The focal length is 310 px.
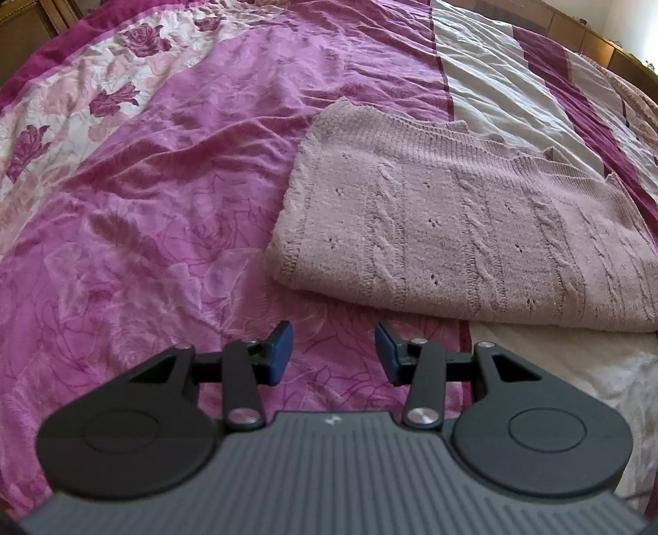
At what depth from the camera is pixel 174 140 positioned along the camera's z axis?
0.283m

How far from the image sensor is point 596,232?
0.239 metres

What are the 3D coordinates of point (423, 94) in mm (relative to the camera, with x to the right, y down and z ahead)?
(132, -234, 394)

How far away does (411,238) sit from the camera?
0.713 ft

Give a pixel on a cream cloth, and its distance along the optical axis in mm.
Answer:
[576, 362], 170 mm

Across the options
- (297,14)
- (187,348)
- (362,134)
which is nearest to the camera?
(187,348)

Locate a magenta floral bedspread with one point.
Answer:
[144, 231]

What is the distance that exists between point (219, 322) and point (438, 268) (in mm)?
147

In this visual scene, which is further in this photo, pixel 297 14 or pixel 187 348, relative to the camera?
pixel 297 14

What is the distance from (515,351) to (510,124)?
0.345m

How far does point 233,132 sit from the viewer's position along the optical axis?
275 mm

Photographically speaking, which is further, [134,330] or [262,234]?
[262,234]

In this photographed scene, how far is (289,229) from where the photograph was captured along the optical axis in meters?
0.195

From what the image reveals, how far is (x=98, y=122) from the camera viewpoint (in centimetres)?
29.3

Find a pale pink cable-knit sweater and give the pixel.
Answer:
(461, 231)

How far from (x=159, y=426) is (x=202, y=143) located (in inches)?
10.93

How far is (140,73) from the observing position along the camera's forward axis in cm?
37.3

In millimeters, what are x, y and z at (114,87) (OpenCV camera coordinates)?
(-349, -264, 341)

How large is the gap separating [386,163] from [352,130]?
0.180 ft

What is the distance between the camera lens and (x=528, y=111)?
1.298 ft
